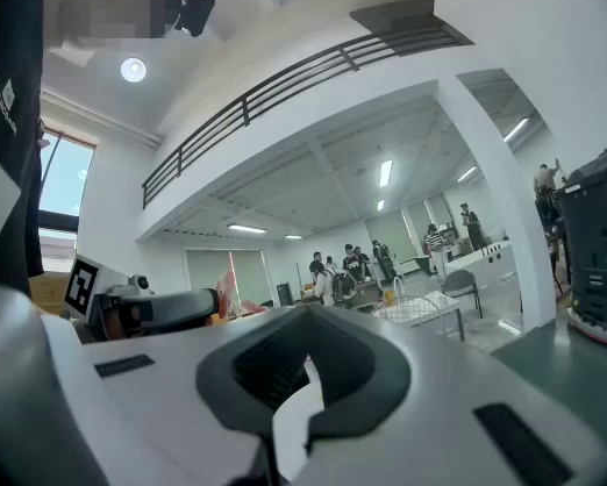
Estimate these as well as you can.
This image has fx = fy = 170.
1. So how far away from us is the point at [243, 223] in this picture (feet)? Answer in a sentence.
The camera is separated from the point at [243, 223] by 13.9 feet.
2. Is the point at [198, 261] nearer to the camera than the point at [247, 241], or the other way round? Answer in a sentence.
In the comparison between the point at [247, 241] and the point at [198, 261], the closer to the camera is the point at [198, 261].
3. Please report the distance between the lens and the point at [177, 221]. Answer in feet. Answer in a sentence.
In camera coordinates, the point at [177, 221] has a depth of 10.3 feet.
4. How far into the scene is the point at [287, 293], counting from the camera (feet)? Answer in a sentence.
The camera sees the point at [287, 293] at a depth of 17.8 feet.
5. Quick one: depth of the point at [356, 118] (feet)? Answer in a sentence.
In this image, the depth of the point at [356, 118] is roughly 4.6 feet.
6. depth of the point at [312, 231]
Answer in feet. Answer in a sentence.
The photo places the point at [312, 231] at a depth of 18.3 feet.
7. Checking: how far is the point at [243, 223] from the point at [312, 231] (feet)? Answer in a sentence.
The vector from the point at [243, 223] to the point at [312, 231] has a length of 7.3 feet.
